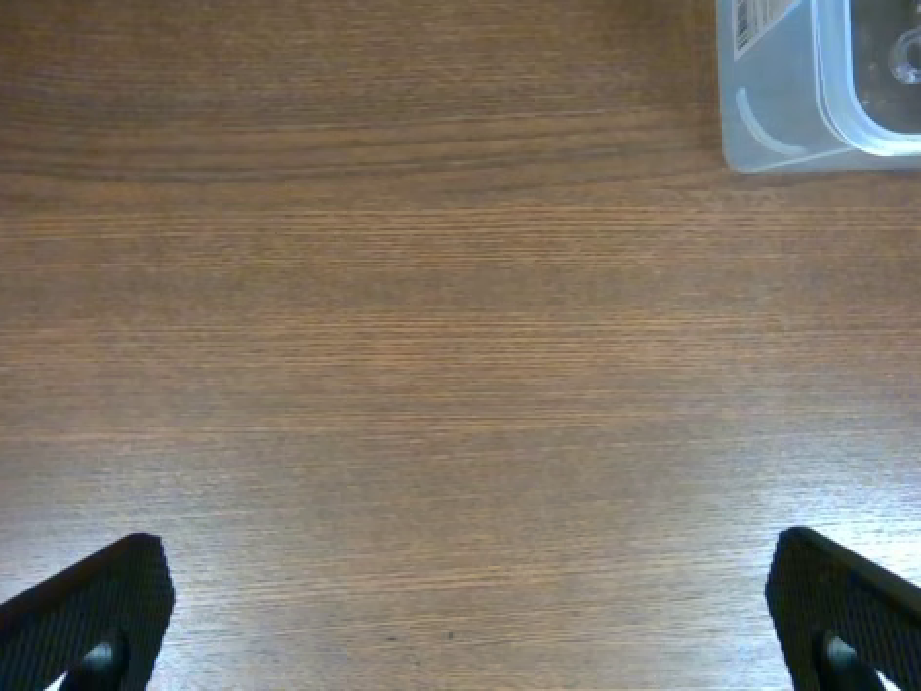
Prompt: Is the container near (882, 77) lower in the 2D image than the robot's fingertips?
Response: no

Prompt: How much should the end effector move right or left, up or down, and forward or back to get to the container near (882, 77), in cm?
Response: right 17.6, up 5.6, forward 22.2

